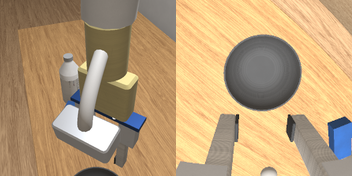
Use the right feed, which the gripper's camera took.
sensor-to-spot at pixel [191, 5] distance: 12.8 inches
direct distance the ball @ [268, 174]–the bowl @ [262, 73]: 9.9 inches
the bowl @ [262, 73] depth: 14.9 inches
